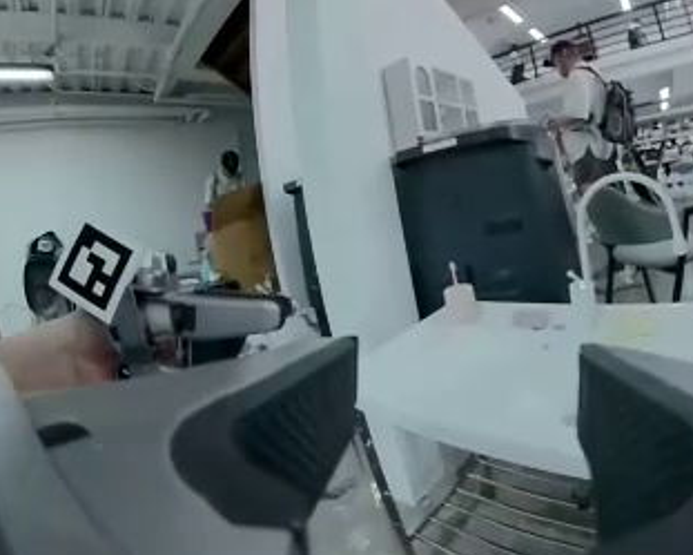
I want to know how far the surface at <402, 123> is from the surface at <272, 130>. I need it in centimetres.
~95.1 centimetres
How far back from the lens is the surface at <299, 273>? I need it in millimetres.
~1949 millimetres
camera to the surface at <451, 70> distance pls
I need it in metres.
~2.565 metres
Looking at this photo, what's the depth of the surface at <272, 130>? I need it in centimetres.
~182.6 centimetres
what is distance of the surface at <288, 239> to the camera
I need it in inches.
~75.4 inches
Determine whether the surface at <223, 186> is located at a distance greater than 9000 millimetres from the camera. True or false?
false
